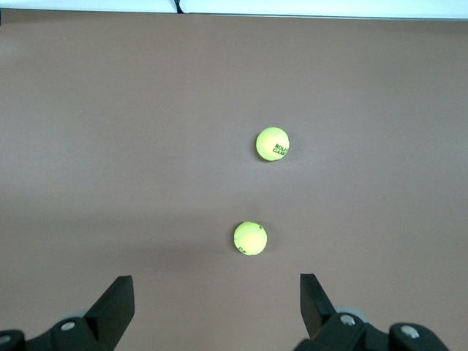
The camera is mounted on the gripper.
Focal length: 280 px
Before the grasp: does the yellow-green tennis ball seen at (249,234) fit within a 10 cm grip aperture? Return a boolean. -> True
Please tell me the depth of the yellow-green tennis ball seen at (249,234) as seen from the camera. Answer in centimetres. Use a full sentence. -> The estimated depth of the yellow-green tennis ball seen at (249,234) from the camera is 56.2 cm.
